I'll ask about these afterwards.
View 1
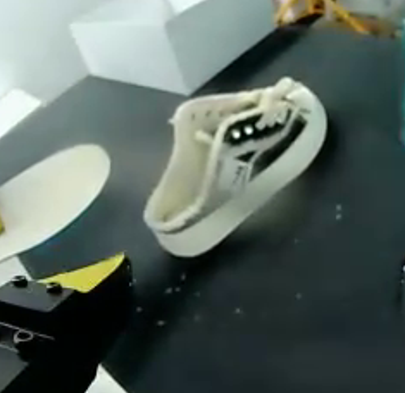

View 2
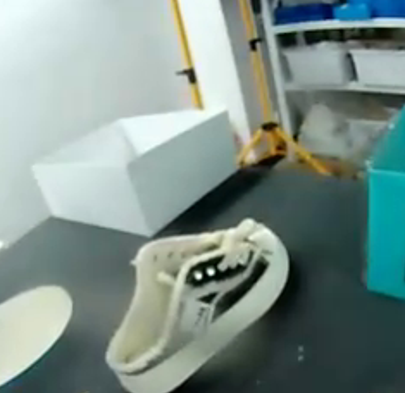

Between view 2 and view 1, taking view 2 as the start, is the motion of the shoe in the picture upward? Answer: yes
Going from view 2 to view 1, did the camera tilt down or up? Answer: down
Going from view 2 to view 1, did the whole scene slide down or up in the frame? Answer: up
